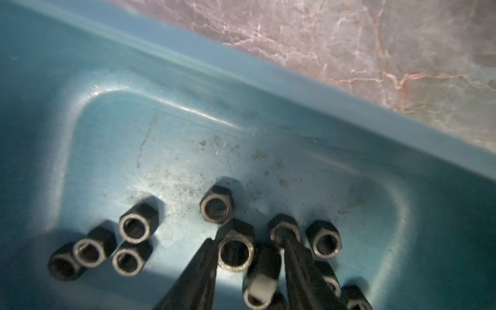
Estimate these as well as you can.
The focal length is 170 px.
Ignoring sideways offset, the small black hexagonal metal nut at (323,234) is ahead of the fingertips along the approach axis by 0.9 centimetres.
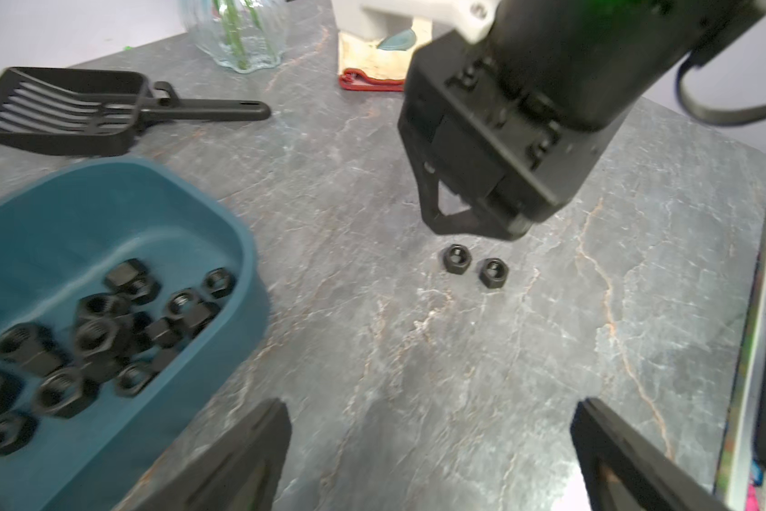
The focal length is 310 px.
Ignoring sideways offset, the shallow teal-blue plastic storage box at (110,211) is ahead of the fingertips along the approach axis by 14.4 centimetres.
